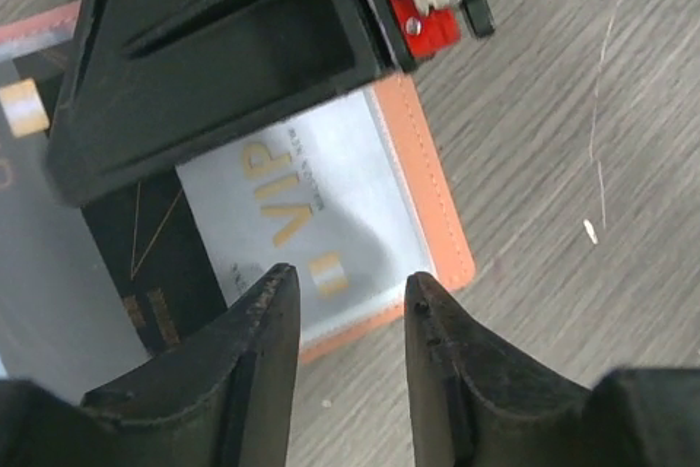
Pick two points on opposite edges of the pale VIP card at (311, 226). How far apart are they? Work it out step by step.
True size: about 5.5 cm
Edges: (212, 265), (406, 189)
Size in the image = sqrt((406 - 212)^2 + (265 - 189)^2) = 208 px
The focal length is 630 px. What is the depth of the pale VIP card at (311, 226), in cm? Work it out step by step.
Distance from the camera = focal length * true size / size in the image = 630 * 5.5 / 208 = 16.7 cm
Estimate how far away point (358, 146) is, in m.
0.17
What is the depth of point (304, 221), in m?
0.17
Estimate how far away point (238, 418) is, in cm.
7.6
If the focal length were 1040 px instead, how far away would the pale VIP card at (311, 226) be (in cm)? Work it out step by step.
Distance from the camera = focal length * true size / size in the image = 1040 * 5.5 / 208 = 27.5 cm
